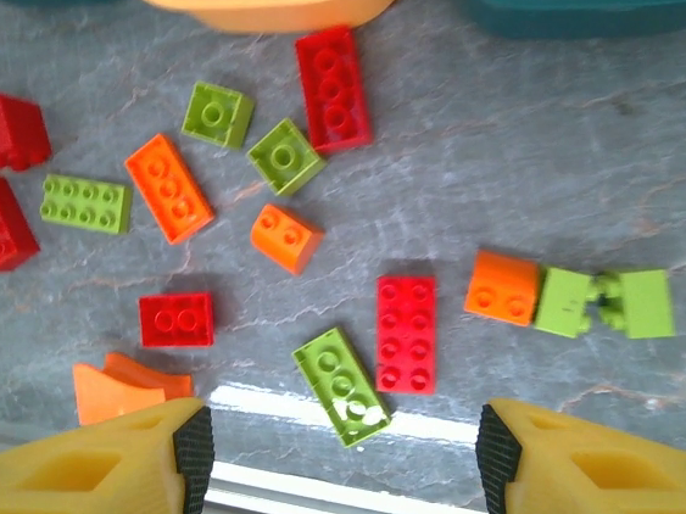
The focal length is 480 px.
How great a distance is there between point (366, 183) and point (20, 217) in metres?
0.253

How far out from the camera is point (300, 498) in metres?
0.302

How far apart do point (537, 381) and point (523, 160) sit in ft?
0.401

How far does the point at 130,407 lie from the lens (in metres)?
0.292

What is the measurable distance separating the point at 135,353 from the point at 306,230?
158 mm

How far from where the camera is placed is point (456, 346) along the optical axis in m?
0.273

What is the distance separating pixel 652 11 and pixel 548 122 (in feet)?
0.233

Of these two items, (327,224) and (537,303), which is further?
(327,224)

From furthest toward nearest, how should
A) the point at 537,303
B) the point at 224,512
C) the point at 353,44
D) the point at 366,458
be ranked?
the point at 224,512 → the point at 366,458 → the point at 353,44 → the point at 537,303

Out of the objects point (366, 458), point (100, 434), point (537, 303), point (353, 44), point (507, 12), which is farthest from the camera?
point (366, 458)

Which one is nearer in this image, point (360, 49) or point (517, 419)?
point (517, 419)

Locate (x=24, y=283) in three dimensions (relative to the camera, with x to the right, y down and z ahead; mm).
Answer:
(-232, 19, 345)

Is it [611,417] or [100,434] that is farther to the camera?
[611,417]

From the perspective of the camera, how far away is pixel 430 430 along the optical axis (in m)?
0.279

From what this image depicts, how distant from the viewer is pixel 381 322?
26.0 centimetres

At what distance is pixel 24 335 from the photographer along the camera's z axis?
347 millimetres

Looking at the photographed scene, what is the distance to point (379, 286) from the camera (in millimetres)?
263

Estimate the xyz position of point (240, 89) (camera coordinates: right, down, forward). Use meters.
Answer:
(-0.065, -0.106, 0.297)

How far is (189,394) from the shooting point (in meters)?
0.309

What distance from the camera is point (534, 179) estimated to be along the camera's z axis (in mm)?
259

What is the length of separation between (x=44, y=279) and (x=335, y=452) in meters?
0.239

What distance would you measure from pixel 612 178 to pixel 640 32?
0.238ft

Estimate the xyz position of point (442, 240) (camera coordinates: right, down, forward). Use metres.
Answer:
(0.057, -0.010, 0.272)
